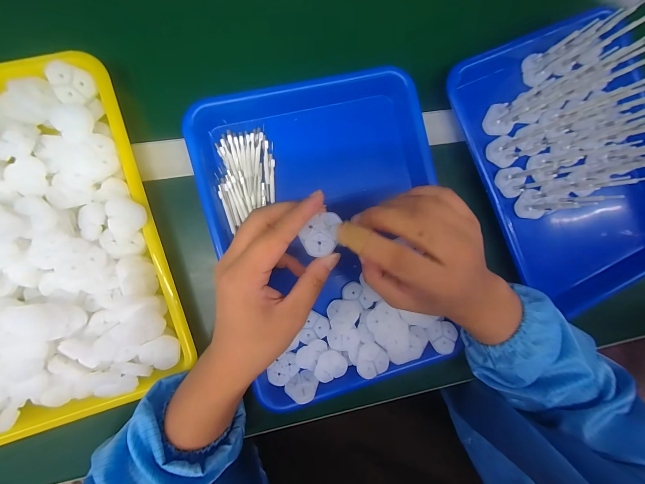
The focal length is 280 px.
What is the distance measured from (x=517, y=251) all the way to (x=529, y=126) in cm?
15.8

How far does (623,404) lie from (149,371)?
0.47m

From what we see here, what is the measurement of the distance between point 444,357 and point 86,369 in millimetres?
369

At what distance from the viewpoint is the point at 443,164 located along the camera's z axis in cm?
36.7

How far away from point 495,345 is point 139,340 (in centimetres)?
34.7

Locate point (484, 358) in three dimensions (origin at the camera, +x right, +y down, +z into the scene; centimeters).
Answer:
(16.6, 11.9, 29.0)

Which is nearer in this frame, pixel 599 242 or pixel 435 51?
pixel 599 242

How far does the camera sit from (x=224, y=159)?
0.980 feet

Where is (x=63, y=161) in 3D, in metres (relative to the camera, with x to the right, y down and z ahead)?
(-0.244, -0.076, 0.266)

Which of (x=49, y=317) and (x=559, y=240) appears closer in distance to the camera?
(x=49, y=317)

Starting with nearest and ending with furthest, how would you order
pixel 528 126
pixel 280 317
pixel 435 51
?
pixel 280 317 < pixel 528 126 < pixel 435 51

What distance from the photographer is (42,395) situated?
26.4cm

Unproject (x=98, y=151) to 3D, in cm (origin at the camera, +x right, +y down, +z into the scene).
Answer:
(-20.8, -8.4, 26.2)

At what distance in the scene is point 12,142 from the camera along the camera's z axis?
0.25m

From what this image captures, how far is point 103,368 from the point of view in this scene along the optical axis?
0.902ft

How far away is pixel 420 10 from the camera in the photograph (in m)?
0.60

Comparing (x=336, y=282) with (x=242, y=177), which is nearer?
(x=242, y=177)

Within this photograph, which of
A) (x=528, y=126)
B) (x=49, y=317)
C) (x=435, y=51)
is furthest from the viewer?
(x=435, y=51)

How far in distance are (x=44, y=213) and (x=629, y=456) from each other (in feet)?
1.84

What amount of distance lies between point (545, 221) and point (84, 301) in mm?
532

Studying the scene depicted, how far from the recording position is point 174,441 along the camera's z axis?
0.23 m

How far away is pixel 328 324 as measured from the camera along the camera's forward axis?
1.040 feet

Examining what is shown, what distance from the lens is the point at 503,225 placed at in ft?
1.09
